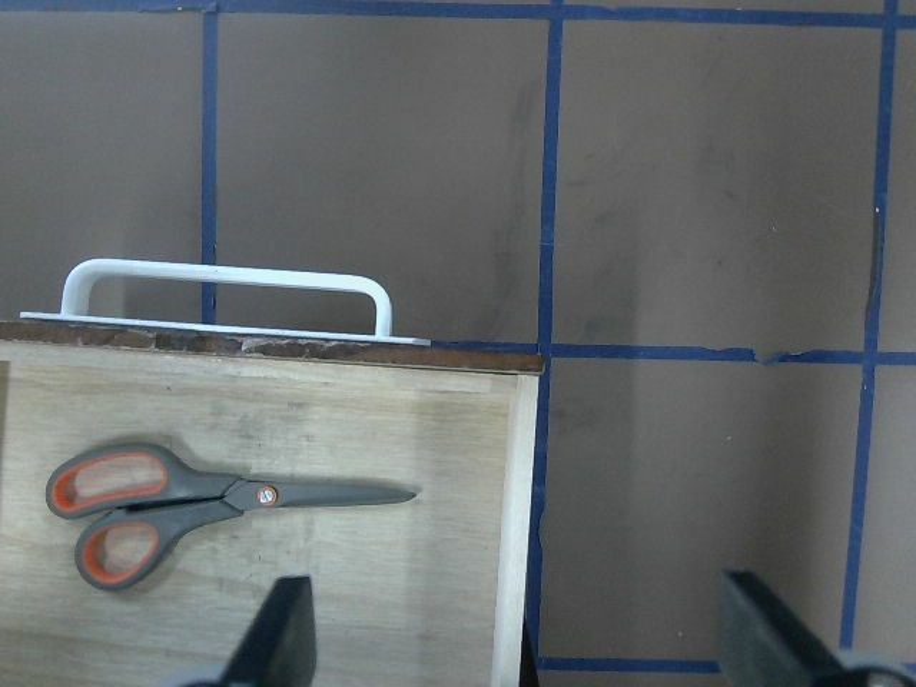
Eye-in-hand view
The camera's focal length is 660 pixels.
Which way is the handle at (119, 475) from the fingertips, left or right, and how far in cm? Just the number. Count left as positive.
+20.1
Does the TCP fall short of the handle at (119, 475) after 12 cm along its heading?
Yes.
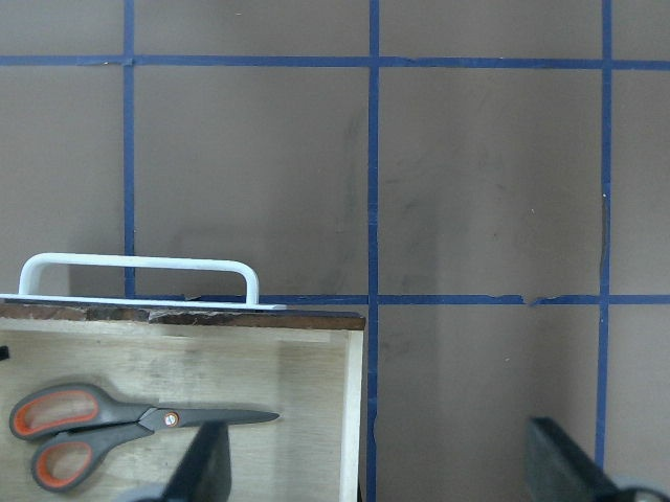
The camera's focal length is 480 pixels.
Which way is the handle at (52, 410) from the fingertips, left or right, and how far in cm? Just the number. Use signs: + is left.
+22.8
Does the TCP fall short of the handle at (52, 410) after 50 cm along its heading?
No.
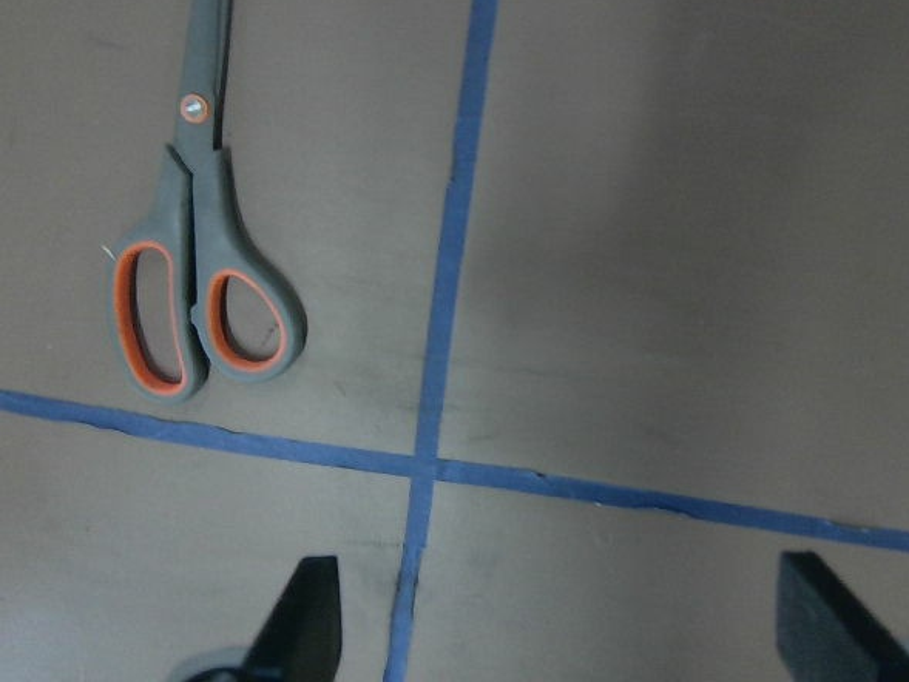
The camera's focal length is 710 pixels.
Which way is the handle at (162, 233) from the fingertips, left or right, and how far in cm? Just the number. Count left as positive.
+14.9
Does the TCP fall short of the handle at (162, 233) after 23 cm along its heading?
No.
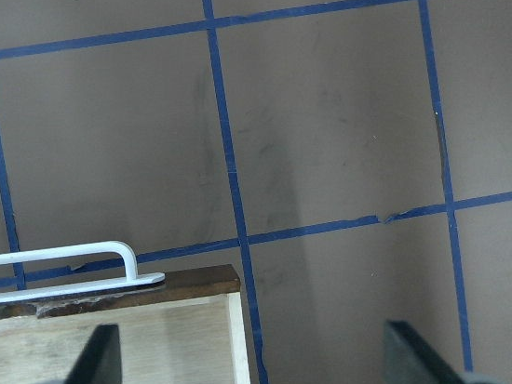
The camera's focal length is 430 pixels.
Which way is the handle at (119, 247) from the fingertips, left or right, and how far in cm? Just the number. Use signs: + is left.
+8.5
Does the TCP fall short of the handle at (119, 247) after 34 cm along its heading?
No.
